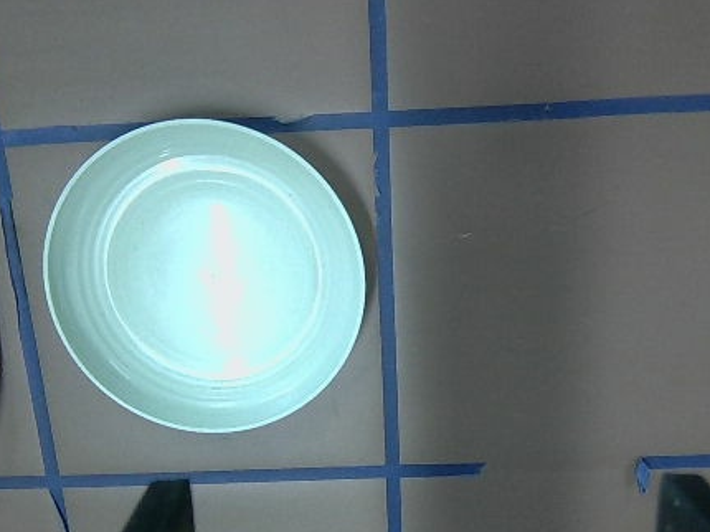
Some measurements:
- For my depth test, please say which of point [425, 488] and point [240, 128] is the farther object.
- Point [425, 488]
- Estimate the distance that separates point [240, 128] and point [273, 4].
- 74 mm
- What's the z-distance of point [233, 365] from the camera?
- 504 mm
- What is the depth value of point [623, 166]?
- 470 mm
